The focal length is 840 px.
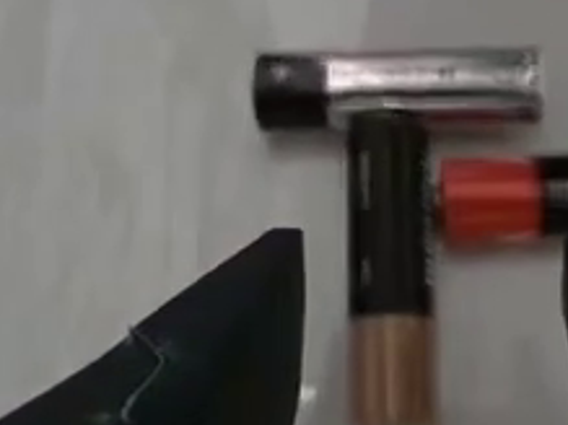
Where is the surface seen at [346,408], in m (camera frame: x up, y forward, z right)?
(-0.030, 0.134, 0.010)

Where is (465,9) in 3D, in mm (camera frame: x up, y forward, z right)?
(37, 150, 33)

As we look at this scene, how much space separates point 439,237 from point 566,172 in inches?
0.90

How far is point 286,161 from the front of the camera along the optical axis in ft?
0.481

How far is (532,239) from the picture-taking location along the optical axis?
0.437 ft

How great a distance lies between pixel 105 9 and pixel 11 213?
42 millimetres

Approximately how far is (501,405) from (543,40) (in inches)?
2.48

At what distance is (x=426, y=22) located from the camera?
150mm

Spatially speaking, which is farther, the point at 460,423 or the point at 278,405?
the point at 460,423

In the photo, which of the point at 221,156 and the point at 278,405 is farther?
the point at 221,156

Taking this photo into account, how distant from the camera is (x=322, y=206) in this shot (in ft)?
0.470

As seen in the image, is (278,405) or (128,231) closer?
(278,405)

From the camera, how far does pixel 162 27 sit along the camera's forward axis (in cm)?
15.8

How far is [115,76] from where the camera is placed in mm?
156

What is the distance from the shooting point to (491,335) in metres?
0.133

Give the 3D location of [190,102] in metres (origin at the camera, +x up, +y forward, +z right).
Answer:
(0.020, 0.153, -0.016)

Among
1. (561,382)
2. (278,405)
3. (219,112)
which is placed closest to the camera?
(278,405)

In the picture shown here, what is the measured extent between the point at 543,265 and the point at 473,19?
46 mm

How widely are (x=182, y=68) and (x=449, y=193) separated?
57 millimetres

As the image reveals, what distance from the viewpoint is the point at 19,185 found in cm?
15.3

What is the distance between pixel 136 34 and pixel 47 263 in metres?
0.044

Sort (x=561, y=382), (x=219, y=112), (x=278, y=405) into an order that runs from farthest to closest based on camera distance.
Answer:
(x=219, y=112) → (x=561, y=382) → (x=278, y=405)

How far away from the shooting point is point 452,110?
133mm
